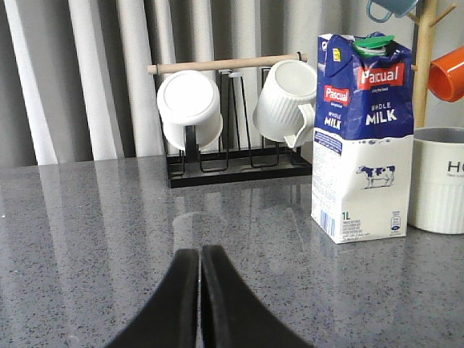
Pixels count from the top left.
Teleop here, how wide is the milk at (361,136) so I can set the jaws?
~9.7 centimeters.
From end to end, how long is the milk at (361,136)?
~19.4 centimeters.
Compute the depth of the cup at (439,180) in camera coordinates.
~37.8 centimeters.
